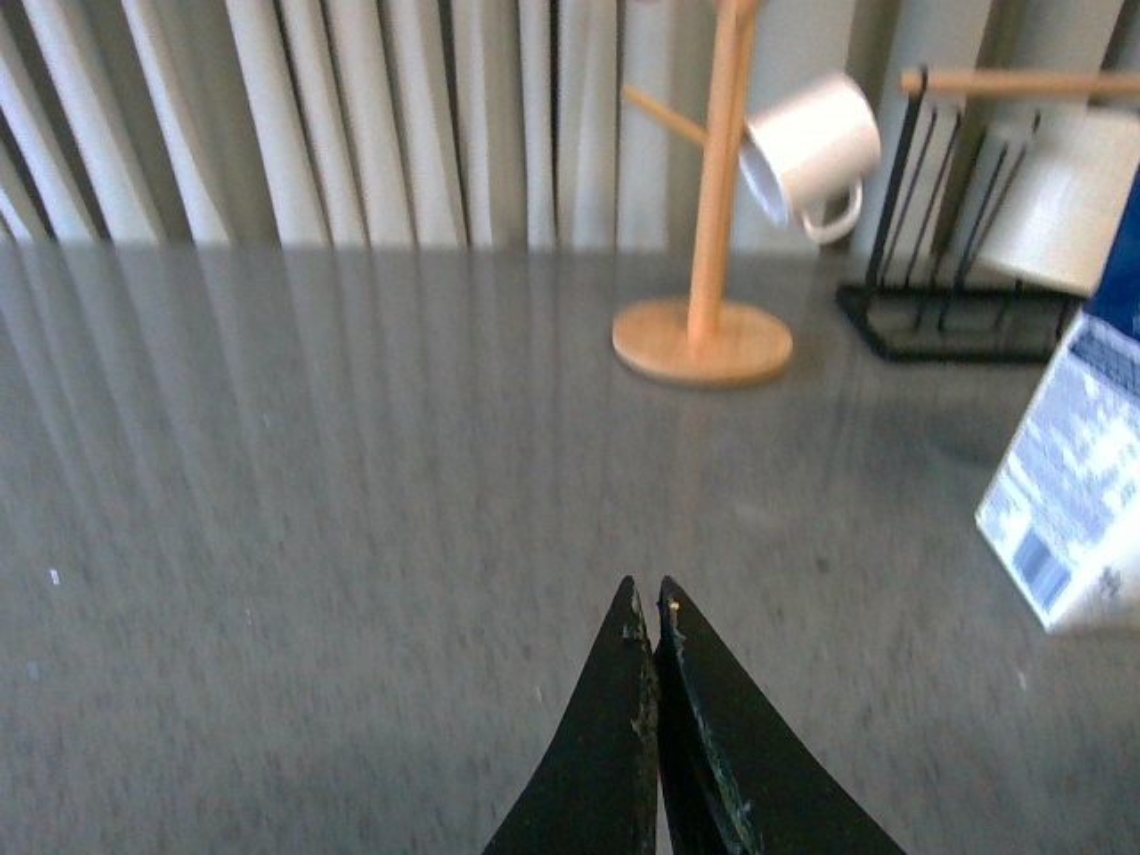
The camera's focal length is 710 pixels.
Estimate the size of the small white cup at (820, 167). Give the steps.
Actual size ≈ 9.2 cm
Edge pixels: (785, 101), (852, 225)
Size in pixels = sqrt((852 - 785)^2 + (225 - 101)^2) = 141 px
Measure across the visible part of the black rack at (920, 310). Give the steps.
Actual size ≈ 14.4 cm
Edge pixels: (936, 359), (1016, 144)
Size in pixels = sqrt((1016 - 936)^2 + (359 - 144)^2) = 229 px
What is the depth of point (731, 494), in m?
0.365
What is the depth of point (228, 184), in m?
0.696
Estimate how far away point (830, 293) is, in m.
0.627
